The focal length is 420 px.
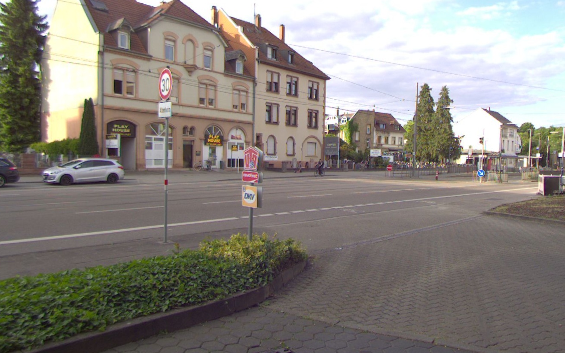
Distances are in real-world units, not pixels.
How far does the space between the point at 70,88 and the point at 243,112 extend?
15737 mm

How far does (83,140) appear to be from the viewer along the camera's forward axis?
32386 millimetres

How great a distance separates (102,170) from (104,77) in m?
10.8

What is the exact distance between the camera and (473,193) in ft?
71.2

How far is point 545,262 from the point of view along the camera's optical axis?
21.5 feet

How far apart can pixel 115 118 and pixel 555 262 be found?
34000 mm

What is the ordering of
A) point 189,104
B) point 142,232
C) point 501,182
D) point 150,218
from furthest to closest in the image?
point 189,104
point 501,182
point 150,218
point 142,232

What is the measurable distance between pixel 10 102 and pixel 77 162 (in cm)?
2141

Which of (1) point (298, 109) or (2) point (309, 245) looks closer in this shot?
(2) point (309, 245)

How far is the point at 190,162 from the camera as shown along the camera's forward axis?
40.0 metres

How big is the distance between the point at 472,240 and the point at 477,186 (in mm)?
20298

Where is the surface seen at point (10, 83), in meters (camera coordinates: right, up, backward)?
(-25.03, 8.29, -40.70)

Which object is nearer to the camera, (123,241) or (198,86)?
(123,241)

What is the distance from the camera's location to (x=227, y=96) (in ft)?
140

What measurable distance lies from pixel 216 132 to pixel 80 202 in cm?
2793

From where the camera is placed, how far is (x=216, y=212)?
43.1 feet

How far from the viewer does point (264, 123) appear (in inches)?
1822

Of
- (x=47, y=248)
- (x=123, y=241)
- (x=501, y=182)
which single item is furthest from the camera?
(x=501, y=182)

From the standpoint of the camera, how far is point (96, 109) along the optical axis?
33.4 metres

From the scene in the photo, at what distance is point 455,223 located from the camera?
36.6ft

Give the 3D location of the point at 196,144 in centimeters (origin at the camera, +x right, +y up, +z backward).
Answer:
(-798, 290, -4012)

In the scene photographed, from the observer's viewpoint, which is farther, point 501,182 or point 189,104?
point 189,104

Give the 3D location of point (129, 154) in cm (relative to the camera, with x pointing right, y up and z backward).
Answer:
(-1284, 175, -3661)
